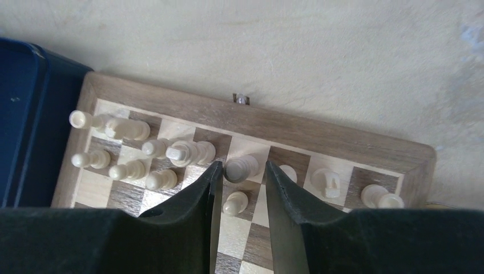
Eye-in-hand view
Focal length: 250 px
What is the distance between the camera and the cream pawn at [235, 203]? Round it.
18 cm
